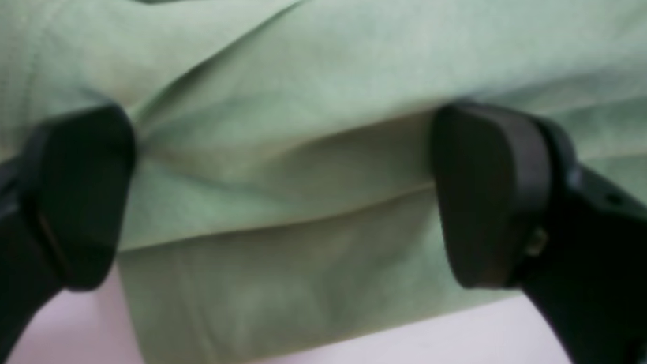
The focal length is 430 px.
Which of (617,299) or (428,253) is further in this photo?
(428,253)

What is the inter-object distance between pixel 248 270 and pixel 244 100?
4.5 cm

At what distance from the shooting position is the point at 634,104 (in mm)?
105

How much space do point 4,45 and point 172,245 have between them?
60 mm

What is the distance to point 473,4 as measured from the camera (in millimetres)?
106

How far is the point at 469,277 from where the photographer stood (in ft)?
0.265

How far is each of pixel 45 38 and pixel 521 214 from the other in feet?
0.319

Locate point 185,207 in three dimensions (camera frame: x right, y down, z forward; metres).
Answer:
(-0.033, 0.006, 0.101)

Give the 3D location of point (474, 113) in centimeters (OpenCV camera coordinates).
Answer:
(2.8, -1.3, 8.1)

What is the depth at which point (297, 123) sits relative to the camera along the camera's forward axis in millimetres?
106

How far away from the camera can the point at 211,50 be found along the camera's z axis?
0.091 m

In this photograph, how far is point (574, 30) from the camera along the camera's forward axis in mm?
106

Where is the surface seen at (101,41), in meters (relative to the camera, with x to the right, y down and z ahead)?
(-0.047, -0.030, 0.087)

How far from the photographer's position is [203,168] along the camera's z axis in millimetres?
99

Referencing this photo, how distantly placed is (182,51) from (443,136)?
0.058 metres

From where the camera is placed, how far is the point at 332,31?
0.104m

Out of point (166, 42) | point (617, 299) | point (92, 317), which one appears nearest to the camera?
point (617, 299)

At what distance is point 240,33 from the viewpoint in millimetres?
96

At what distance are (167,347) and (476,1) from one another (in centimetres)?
12.4

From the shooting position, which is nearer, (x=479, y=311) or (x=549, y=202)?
(x=549, y=202)

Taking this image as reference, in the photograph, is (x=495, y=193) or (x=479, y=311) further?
(x=479, y=311)

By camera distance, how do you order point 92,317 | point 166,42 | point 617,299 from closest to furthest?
point 617,299
point 166,42
point 92,317
